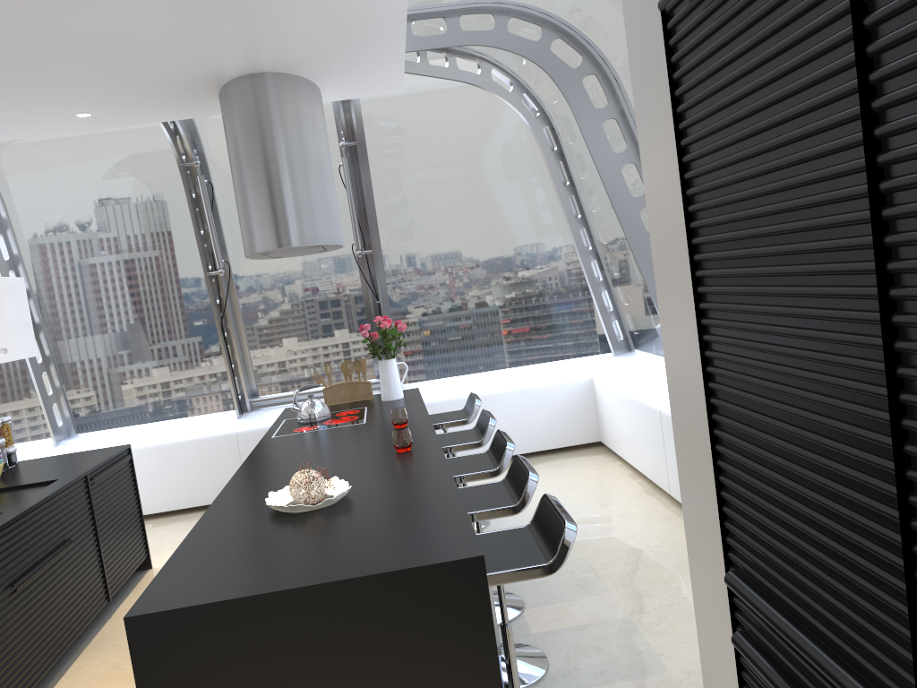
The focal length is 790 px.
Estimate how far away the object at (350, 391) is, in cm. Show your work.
Opposite edges: (323, 396), (372, 388)
True span ≈ 36.1 cm
Apparent span = √((372 − 323)² + (396 − 388)²) = 50 px
Distance = focal length × true span / apparent span = 790 × 36.1 / 50 = 570.4 cm
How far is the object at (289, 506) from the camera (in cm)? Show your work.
Opposite edges: (266, 504), (351, 486)
True span ≈ 33.9 cm
Apparent span = √((351 − 266)² + (504 − 486)²) = 87 px
Distance = focal length × true span / apparent span = 790 × 33.9 / 87 = 307.8 cm
